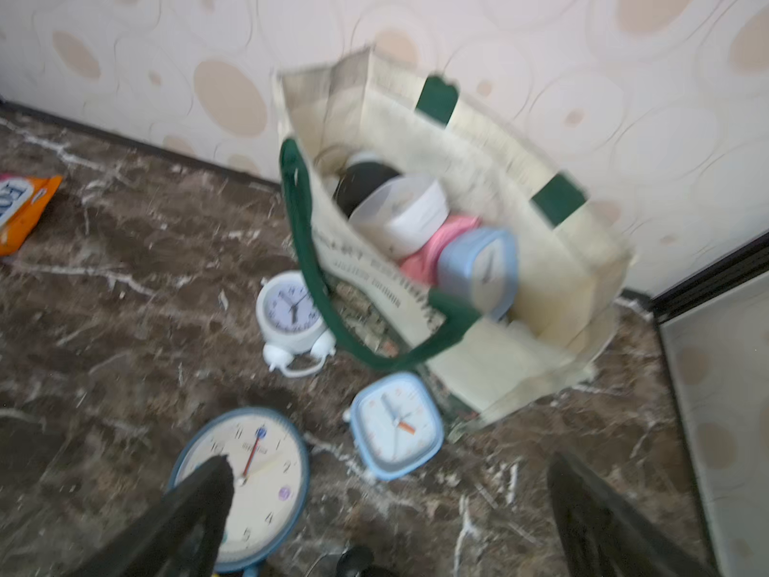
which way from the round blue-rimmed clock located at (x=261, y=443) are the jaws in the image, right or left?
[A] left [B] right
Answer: [B]
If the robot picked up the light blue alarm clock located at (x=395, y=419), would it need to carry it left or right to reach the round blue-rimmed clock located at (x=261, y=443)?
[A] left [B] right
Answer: [A]
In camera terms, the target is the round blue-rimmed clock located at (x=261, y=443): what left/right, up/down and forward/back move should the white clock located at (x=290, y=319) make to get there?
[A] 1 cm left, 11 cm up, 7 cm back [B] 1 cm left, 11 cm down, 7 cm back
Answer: [B]
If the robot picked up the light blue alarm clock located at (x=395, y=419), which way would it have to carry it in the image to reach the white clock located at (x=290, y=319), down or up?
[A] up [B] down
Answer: [A]
